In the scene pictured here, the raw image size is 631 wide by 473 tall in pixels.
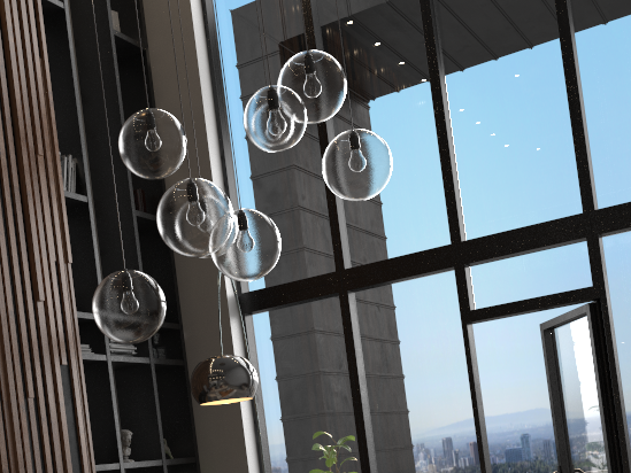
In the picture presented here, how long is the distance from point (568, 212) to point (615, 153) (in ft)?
1.45

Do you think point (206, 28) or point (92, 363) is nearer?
point (92, 363)

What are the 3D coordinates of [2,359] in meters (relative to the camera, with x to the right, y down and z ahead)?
(-1.78, 0.68, 5.60)

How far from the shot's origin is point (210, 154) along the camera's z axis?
7.80 meters

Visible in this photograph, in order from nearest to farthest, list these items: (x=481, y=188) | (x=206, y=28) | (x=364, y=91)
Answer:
(x=481, y=188), (x=364, y=91), (x=206, y=28)

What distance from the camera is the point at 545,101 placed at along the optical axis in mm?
6999

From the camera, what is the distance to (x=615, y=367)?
642 cm

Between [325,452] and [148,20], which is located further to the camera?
[148,20]

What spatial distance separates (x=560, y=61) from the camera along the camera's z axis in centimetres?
700

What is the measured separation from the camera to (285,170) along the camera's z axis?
7783mm

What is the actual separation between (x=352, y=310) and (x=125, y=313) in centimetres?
427

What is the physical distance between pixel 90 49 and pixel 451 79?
2.64m

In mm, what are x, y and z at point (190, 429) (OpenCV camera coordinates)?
(-937, 1439, 7469)

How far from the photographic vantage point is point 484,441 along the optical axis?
6.74 metres

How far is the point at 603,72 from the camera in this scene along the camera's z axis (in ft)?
22.5

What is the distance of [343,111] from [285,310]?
147 centimetres

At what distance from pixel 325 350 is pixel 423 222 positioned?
1.14 m

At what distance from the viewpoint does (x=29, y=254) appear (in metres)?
6.06

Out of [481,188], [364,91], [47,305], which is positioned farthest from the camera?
[364,91]

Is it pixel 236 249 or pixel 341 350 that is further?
pixel 341 350

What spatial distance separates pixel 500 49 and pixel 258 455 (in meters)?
3.24

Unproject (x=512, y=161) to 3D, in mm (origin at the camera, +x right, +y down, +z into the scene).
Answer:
(1280, -464, 7033)

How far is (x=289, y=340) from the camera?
756 cm
